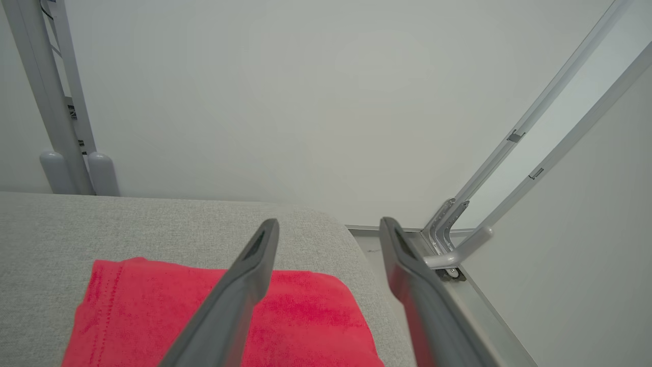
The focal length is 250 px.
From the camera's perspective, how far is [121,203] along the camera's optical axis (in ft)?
0.88

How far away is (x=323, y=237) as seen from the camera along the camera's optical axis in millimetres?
316

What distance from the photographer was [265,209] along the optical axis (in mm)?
328

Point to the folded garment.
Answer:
(127, 306)

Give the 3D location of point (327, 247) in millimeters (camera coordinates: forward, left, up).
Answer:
(305, -3, -54)

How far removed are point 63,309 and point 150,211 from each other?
4.69 inches

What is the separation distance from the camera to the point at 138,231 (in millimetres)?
244

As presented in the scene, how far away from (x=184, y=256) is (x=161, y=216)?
0.210 feet

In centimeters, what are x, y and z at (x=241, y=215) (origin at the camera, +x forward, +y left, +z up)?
(30.6, 10.3, -1.4)

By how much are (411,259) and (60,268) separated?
0.872 ft

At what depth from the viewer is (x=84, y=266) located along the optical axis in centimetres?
20.0

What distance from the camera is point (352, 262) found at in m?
0.30

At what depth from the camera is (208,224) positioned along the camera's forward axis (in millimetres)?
280

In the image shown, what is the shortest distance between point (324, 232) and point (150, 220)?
195 mm

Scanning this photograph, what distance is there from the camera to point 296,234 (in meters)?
0.31
